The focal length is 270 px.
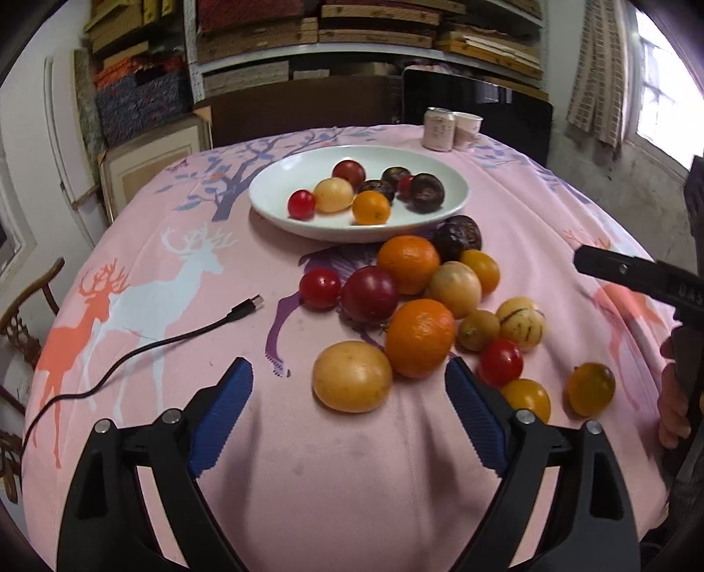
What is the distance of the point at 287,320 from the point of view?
0.191m

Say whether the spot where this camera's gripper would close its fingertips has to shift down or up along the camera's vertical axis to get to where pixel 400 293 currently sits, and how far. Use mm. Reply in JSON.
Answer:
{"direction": "up", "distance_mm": 33}

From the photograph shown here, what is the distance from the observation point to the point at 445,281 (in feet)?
0.546

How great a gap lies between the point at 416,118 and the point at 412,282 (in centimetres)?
115.2

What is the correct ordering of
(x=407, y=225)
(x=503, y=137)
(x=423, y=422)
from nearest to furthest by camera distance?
(x=423, y=422) < (x=407, y=225) < (x=503, y=137)

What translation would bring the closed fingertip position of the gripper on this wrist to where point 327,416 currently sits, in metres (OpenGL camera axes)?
(-0.012, -0.036, -0.010)

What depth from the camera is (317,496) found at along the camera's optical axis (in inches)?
4.22

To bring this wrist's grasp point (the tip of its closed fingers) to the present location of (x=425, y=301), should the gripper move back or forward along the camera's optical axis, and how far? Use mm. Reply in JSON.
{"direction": "forward", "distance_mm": 19}

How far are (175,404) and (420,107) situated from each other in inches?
50.82

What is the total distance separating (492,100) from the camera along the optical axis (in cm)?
95.1

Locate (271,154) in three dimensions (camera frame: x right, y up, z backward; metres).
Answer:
(-0.150, 0.266, -0.469)

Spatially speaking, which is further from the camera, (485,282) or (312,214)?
(312,214)

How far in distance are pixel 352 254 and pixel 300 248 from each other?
50mm

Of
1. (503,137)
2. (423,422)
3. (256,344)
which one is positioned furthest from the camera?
(503,137)

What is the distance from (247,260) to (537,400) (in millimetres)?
249

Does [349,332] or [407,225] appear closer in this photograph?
[349,332]

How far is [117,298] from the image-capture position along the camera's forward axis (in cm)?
19.8

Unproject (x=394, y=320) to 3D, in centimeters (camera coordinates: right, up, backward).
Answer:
(2.5, -1.7, -14.5)

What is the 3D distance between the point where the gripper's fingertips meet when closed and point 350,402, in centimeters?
2.3

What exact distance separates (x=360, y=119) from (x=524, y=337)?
1221mm

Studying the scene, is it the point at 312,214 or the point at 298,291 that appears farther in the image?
the point at 312,214

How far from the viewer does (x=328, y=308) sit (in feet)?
0.653

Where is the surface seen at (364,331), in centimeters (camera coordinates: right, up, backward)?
(1.2, -2.8, -18.4)

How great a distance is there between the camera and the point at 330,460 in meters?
0.123

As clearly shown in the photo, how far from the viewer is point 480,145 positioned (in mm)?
533

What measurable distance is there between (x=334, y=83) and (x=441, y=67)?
1.848 feet

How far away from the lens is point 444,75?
86.8 cm
